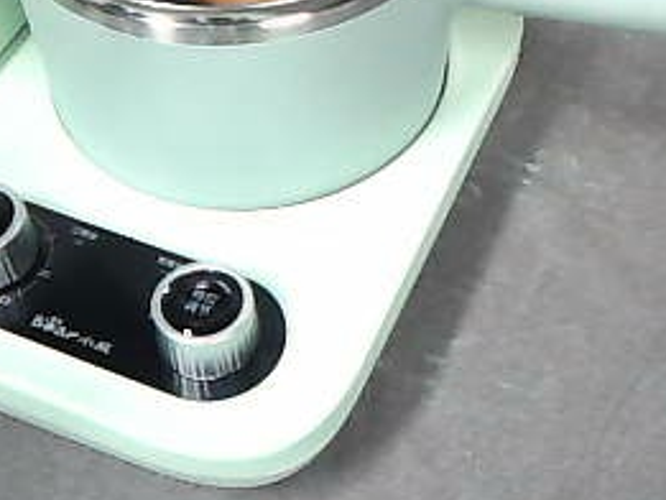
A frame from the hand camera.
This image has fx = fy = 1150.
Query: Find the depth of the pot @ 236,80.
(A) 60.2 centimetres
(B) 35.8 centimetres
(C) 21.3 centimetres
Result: (B)
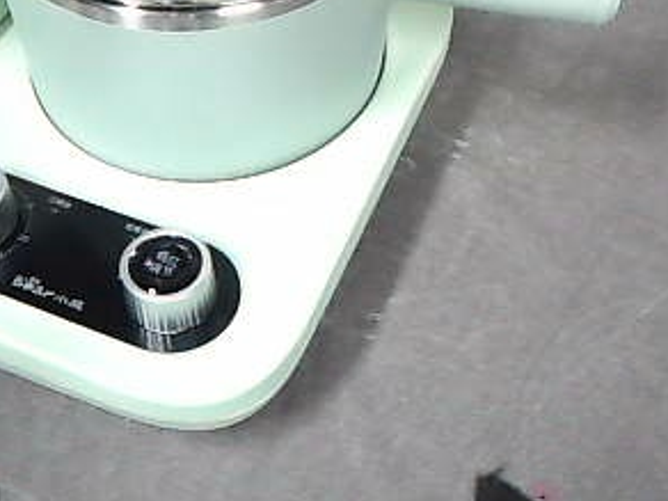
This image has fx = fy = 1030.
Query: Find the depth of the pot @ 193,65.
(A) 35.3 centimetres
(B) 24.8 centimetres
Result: (A)
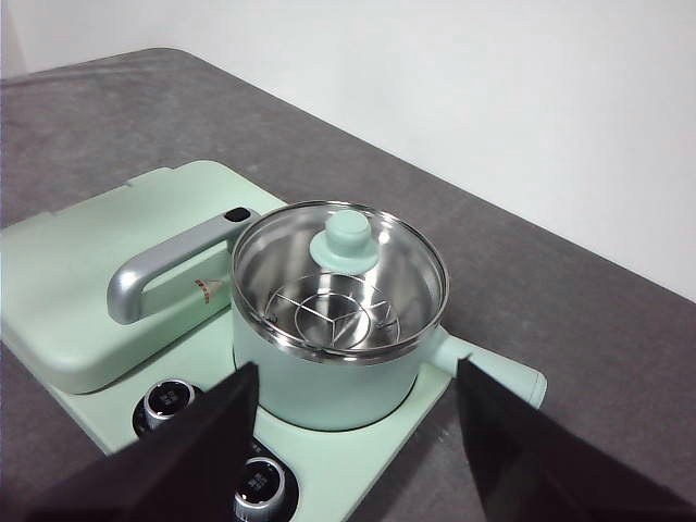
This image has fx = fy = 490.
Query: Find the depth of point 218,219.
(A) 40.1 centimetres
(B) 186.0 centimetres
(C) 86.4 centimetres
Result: (A)
